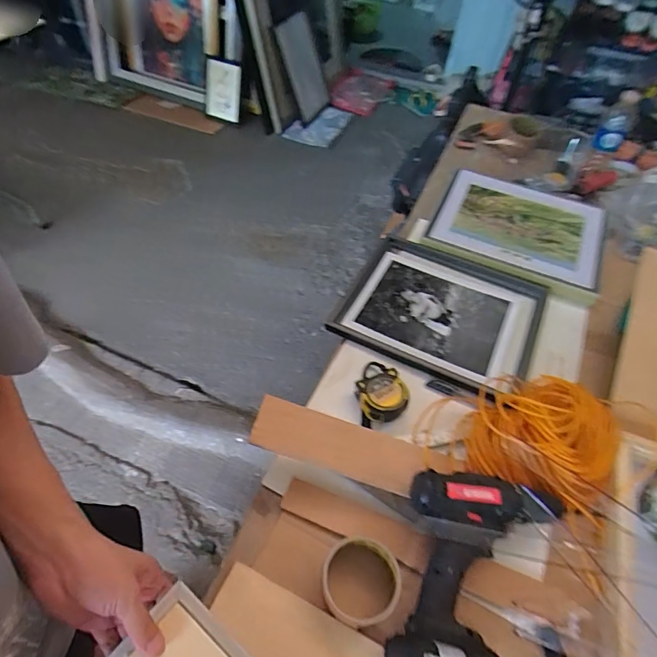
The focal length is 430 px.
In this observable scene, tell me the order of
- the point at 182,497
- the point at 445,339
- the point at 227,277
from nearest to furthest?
the point at 445,339
the point at 182,497
the point at 227,277

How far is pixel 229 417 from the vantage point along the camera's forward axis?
4.730 feet

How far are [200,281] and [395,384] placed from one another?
1425 mm

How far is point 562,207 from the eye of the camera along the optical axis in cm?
90.3

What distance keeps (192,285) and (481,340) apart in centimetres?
142.5

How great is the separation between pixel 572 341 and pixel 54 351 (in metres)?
1.600

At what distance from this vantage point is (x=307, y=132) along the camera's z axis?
2709mm

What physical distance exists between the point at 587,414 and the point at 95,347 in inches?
62.31

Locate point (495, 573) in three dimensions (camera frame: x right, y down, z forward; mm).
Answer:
(196, 288, 508)

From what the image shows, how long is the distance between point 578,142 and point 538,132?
0.099 m

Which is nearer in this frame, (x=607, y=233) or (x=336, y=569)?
(x=336, y=569)

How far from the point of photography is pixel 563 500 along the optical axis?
527 mm

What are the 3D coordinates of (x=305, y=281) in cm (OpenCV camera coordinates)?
(-9.7, -19.6, 182.3)

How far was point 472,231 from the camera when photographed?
0.874 metres

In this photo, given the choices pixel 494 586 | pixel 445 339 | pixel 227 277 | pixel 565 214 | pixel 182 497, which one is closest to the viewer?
pixel 494 586

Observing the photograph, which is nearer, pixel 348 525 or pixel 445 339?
pixel 348 525

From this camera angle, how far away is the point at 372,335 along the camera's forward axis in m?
0.705

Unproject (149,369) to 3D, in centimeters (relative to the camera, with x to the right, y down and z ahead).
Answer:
(-63.4, 14.5, 152.9)

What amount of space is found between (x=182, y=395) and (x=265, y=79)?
195.7cm

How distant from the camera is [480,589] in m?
0.497

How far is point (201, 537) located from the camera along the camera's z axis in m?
1.250

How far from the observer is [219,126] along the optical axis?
8.625 feet
